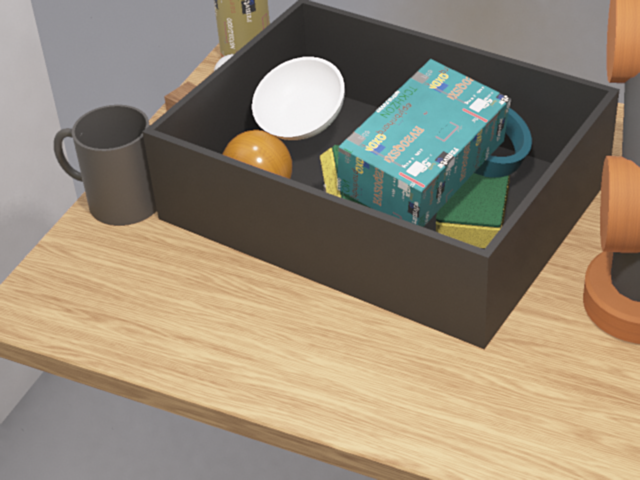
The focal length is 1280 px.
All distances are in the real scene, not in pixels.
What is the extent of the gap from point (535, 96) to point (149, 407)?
0.935m

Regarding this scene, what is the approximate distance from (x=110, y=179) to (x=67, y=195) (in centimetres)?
73.0

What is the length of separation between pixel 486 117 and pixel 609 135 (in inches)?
6.56

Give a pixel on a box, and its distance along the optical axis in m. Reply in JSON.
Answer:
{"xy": [422, 144], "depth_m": 1.251}

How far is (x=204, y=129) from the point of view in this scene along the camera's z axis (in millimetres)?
1413

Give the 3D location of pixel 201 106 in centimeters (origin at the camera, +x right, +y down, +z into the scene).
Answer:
(-12.9, -14.5, 139.3)

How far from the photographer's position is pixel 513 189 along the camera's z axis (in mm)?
1409

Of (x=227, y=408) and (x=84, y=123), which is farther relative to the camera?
(x=84, y=123)

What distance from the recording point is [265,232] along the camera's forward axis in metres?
1.316

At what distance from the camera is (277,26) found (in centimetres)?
147.4

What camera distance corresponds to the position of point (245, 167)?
50.19 inches

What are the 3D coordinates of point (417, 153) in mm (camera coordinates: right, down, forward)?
(95, -84, 1243)

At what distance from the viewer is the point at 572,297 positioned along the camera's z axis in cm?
128.2

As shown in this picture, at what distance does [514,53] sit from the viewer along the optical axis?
275.8cm

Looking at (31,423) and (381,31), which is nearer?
(381,31)

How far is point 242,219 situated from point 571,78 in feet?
1.245

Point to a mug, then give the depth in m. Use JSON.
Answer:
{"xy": [112, 169], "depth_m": 1.352}

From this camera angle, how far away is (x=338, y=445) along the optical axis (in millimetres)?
1156

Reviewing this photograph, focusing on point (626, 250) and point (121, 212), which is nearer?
point (626, 250)
